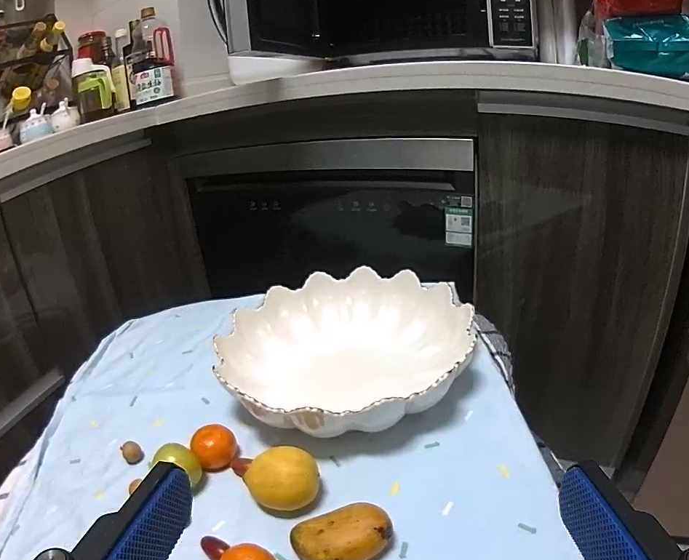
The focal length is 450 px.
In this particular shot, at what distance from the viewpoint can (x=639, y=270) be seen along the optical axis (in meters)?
0.580

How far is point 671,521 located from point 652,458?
19.8cm

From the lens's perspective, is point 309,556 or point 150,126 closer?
point 309,556

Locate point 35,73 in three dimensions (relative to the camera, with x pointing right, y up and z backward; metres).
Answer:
(-0.814, 0.568, -0.883)

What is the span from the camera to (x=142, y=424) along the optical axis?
458 mm

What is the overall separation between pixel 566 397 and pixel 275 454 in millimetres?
609

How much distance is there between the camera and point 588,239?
603mm

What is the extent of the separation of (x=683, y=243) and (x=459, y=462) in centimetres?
48.8

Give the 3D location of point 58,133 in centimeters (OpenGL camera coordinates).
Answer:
(-48.9, 26.5, -62.8)

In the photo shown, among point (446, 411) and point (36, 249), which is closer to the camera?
point (446, 411)

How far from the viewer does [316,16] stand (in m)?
0.809

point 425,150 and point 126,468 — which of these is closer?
point 126,468

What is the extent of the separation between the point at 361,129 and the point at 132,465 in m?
0.574

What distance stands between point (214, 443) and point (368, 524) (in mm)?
175

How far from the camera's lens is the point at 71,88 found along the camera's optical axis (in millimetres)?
917

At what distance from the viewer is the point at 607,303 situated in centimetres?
62.6

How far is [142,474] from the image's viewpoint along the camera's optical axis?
39.0cm

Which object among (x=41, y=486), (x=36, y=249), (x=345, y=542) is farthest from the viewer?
(x=36, y=249)

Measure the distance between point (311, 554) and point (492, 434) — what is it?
20.5 cm

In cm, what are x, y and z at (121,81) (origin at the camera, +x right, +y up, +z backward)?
(-56.3, 51.2, -95.4)

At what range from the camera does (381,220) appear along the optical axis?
749 millimetres

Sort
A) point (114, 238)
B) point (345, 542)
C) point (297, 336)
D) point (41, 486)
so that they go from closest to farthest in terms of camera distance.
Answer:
point (345, 542)
point (41, 486)
point (297, 336)
point (114, 238)

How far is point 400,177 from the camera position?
2.302 feet
